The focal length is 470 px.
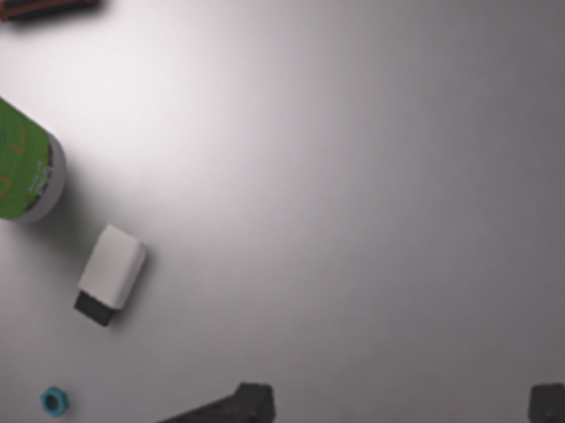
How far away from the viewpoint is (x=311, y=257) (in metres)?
0.216

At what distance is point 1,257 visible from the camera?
223 millimetres

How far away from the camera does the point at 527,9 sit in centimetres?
23.4

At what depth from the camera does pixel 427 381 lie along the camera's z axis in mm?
204

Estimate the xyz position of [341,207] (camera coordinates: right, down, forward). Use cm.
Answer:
(2.7, -0.2, 21.9)

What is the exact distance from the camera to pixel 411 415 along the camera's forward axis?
20.1 cm

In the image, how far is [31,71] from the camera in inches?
9.43

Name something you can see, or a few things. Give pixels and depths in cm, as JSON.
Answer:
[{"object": "plug", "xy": [109, 273], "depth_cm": 20.7}, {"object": "nut", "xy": [49, 401], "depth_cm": 20.8}]

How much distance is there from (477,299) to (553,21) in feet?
0.567

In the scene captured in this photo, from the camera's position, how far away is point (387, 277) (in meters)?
0.213

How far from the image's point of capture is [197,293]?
216mm

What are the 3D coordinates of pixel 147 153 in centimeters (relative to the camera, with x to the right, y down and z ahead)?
(-6.7, -2.8, 22.8)
